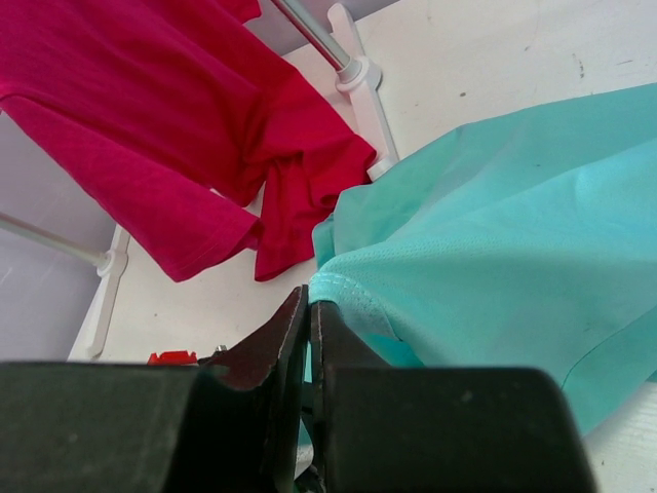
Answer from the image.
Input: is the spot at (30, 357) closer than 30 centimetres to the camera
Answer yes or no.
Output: no
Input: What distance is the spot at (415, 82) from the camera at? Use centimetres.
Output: 49
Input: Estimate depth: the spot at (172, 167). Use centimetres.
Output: 40
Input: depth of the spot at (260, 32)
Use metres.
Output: 0.68
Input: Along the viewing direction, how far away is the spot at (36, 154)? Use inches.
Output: 29
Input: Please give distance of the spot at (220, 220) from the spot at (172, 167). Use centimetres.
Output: 10
